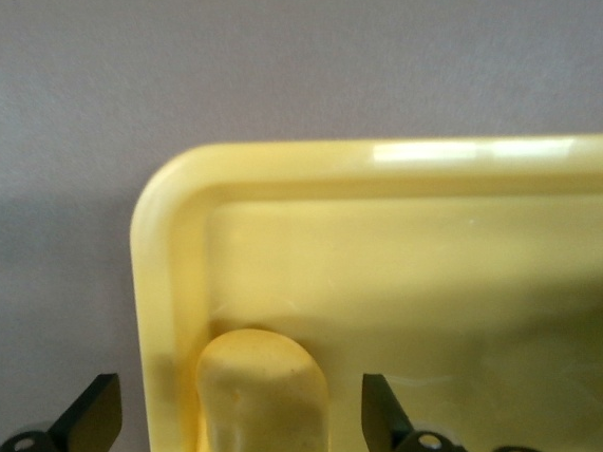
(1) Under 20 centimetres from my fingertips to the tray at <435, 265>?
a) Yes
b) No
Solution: a)
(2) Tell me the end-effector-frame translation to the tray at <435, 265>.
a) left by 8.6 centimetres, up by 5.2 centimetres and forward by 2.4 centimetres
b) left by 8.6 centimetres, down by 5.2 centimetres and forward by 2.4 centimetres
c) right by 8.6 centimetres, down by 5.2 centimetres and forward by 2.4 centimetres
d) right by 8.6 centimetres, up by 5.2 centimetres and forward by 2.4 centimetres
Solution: d)
